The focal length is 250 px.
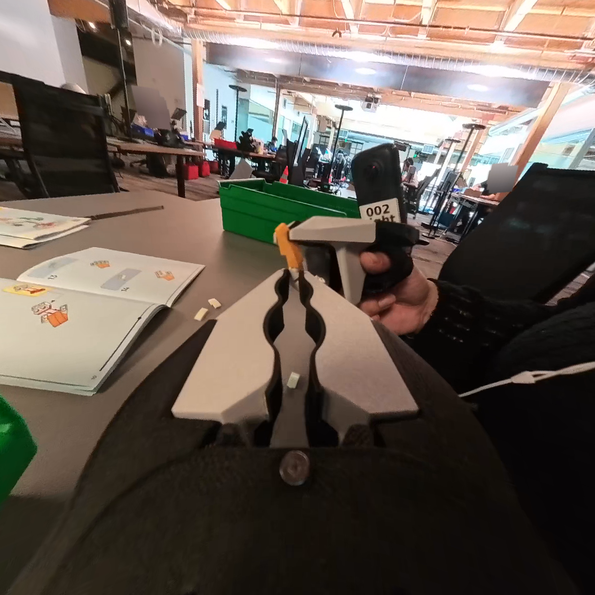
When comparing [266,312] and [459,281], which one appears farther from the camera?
[459,281]

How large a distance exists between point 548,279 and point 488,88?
6232mm

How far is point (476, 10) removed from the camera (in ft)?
13.39

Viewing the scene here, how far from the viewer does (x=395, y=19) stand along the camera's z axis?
14.637ft

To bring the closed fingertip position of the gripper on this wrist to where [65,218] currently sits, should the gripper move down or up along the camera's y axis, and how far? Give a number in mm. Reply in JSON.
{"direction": "up", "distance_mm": 132}

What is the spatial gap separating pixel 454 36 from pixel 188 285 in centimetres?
658.0

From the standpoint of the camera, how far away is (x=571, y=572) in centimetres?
11.9

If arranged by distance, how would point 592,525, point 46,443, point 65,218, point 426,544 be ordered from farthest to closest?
point 65,218, point 46,443, point 592,525, point 426,544

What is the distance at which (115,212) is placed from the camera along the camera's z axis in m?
0.55

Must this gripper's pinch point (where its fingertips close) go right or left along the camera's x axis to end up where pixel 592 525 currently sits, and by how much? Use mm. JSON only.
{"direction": "right", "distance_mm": 141}

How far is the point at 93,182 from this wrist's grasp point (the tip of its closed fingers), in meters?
2.38

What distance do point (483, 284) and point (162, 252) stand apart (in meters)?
0.84

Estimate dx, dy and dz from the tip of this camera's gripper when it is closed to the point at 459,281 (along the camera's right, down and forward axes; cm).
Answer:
(56.1, -4.1, 71.1)

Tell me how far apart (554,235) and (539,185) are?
0.24m

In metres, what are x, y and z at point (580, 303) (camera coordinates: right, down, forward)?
(0.237, 0.005, 0.208)

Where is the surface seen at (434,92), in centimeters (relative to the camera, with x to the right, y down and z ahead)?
(265.8, -397.0, 482.7)

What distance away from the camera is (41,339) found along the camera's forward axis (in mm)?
212

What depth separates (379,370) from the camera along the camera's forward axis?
0.248 feet

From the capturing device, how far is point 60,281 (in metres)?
0.29

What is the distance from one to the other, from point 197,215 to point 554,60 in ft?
20.39

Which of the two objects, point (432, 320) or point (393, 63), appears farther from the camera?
point (393, 63)

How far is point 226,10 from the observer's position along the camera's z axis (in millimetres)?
4706

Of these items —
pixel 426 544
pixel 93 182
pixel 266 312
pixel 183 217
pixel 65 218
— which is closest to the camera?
pixel 426 544

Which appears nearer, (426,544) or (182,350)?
(426,544)

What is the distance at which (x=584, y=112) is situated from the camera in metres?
4.59

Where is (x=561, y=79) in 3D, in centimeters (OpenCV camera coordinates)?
(412.7, -340.6, 389.5)

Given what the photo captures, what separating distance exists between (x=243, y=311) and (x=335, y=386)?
0.158 feet
